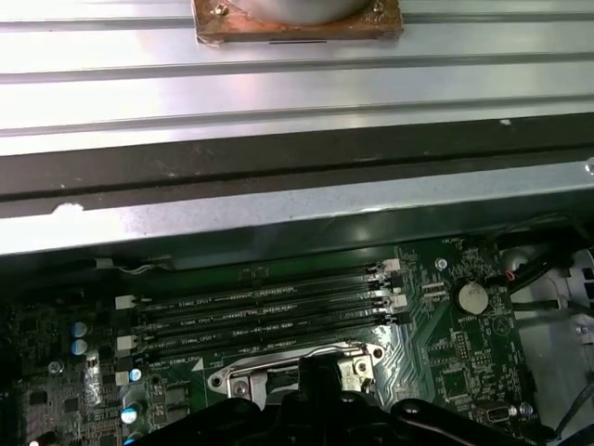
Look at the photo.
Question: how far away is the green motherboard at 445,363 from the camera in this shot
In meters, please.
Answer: 0.223 m

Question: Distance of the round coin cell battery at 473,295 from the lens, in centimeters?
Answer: 22.8 cm

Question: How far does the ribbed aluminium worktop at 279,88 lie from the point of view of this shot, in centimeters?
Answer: 26.7 cm

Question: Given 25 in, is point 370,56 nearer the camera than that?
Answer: Yes

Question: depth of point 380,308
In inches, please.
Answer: 8.6 in

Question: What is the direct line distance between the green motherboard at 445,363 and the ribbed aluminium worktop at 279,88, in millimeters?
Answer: 215 mm

